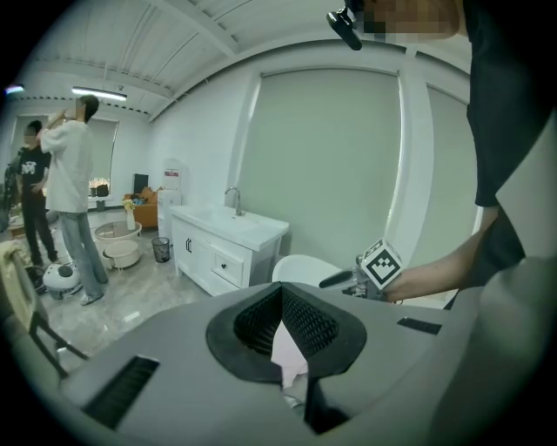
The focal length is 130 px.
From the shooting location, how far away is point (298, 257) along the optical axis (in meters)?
0.901

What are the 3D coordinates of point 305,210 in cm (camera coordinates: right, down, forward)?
(24.1, -8.6, 122.9)

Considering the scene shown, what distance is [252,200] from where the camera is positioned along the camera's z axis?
145.1 cm

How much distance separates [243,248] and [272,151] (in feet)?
3.474

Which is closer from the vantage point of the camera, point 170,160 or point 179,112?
point 170,160

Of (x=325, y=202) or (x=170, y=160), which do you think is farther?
(x=170, y=160)

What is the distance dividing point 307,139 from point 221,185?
1.046 meters

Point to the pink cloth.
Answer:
(287, 352)

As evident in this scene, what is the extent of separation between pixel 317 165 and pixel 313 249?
79.3 centimetres

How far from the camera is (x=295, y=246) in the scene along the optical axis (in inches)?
51.48

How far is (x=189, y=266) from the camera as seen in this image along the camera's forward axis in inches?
41.97

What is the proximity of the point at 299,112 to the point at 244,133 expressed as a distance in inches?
26.53

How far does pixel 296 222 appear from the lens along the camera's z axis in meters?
1.276

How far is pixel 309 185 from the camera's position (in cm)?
118.8

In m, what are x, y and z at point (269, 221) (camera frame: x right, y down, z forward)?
(-0.092, 0.021, 1.171)

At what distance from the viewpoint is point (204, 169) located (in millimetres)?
1519

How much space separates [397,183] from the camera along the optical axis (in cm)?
87.8

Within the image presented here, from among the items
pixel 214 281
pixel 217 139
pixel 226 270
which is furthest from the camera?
pixel 217 139
